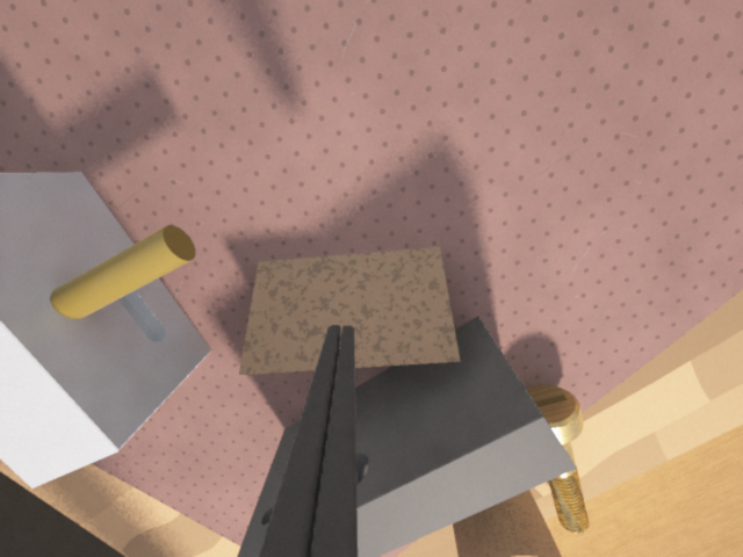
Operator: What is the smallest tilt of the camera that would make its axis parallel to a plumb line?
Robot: About 19 degrees
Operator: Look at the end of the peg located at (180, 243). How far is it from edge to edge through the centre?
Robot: About 0.7 inches
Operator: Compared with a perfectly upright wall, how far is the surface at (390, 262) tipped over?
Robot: About 40 degrees
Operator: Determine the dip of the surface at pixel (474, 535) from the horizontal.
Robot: About 89 degrees
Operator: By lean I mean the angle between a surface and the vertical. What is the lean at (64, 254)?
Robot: About 0 degrees
